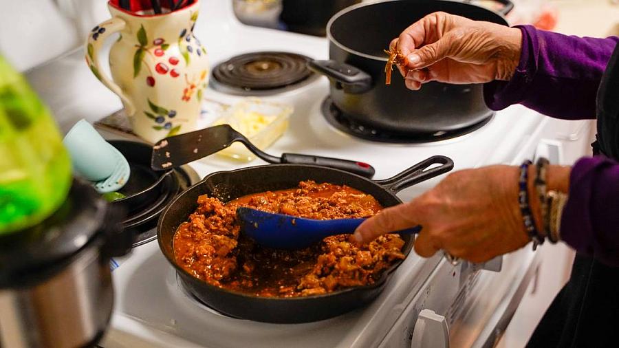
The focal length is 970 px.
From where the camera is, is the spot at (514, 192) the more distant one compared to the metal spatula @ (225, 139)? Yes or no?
No.
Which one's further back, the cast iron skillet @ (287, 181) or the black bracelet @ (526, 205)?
The cast iron skillet.
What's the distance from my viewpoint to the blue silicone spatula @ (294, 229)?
39.4 inches.
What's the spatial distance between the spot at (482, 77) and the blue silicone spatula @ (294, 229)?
14.1 inches.
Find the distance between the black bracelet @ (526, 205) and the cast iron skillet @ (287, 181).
12.9 inches.
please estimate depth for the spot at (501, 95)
47.4 inches.
